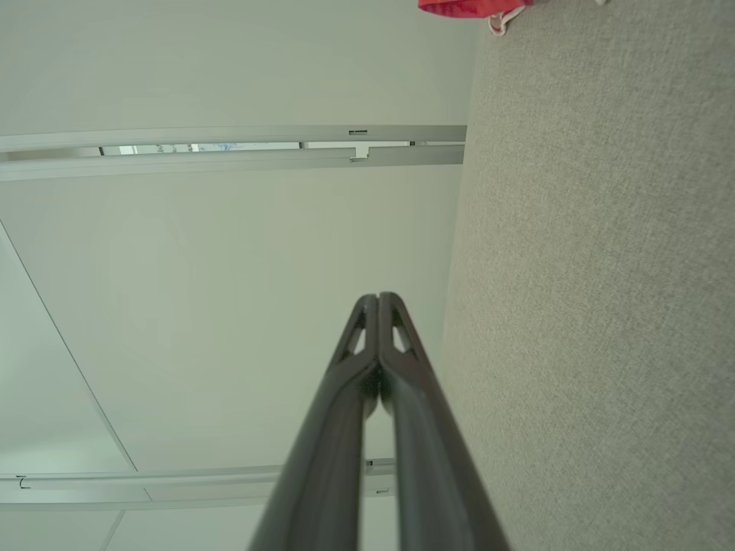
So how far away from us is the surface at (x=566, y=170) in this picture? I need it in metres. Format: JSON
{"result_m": 0.223}
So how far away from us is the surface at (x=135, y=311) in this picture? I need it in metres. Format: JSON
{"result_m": 0.863}
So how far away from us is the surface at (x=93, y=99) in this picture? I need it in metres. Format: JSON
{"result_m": 0.658}
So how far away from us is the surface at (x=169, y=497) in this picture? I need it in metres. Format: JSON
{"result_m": 1.163}
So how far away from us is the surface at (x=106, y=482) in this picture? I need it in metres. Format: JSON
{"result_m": 1.114}
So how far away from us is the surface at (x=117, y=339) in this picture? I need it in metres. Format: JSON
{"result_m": 0.895}
